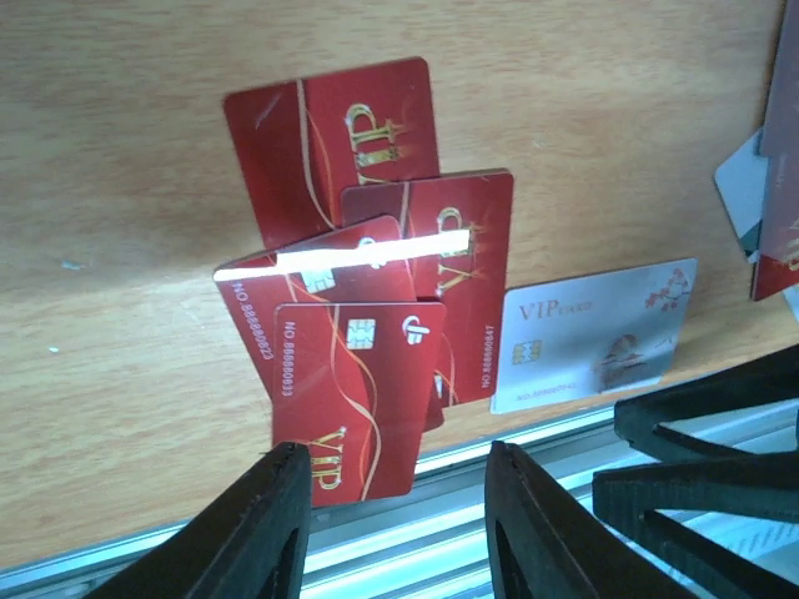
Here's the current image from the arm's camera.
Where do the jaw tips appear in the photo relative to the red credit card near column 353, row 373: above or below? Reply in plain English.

In the photo, the jaw tips are below the red credit card near column 353, row 373.

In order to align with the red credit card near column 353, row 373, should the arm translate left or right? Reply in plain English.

That's left.

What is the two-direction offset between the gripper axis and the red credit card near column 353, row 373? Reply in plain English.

In gripper coordinates, pointing the fingers straight at the red credit card near column 353, row 373 calls for a shift of 15 mm to the left and 21 mm down.

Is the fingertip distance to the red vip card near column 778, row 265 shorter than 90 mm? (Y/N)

N.

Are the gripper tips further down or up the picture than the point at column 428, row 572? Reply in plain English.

The gripper tips are further up in the picture.

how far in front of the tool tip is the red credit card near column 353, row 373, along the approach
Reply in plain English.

It's 62 mm.

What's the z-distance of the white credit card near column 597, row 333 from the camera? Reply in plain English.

It's roughly 190 mm from the lens.

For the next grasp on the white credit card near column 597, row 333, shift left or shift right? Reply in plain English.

Right, judging by the image.

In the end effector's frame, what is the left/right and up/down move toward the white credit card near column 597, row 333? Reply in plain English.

It's 76 mm to the right and 24 mm down in the gripper's frame.

